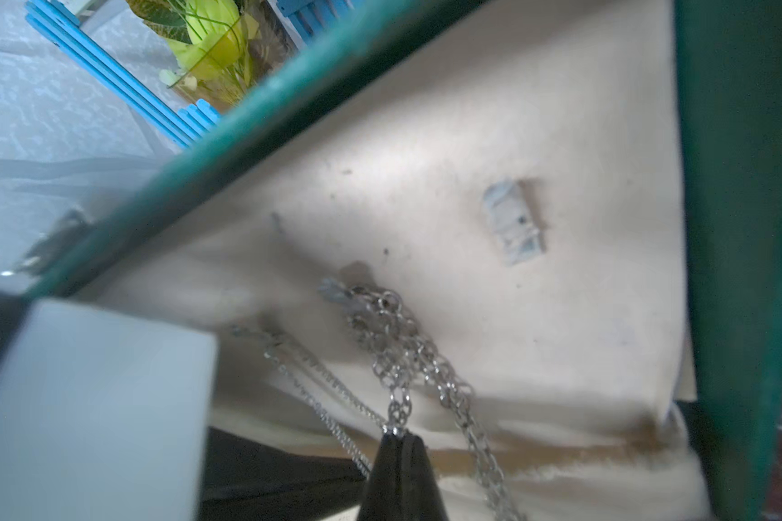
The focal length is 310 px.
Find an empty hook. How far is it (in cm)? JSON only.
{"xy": [515, 224], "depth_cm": 6.0}
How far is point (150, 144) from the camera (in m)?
0.495
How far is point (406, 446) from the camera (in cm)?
8.5
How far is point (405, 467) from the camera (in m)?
0.077
